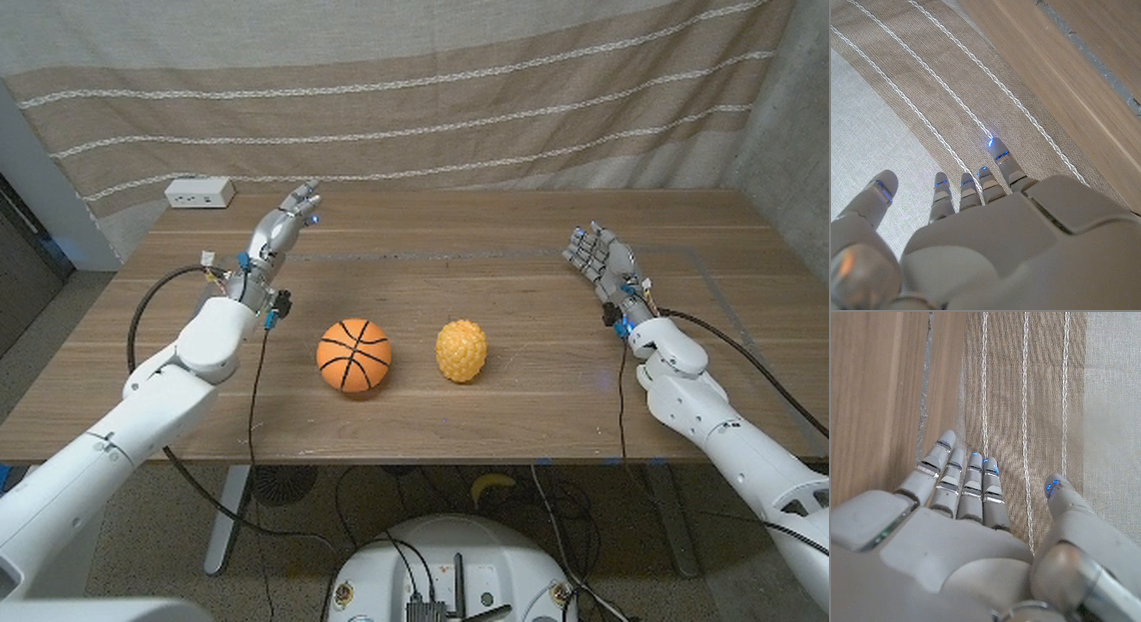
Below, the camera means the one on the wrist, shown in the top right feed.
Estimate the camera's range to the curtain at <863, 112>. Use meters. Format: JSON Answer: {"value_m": 0.568}
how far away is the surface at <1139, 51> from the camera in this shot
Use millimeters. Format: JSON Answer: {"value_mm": 207}
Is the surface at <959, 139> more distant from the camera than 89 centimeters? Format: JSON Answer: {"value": false}
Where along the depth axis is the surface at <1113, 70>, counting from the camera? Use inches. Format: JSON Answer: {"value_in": 9.9}
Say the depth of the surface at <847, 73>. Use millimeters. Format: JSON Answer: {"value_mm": 583}
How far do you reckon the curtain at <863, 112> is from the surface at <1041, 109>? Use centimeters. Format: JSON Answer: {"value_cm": 53.1}
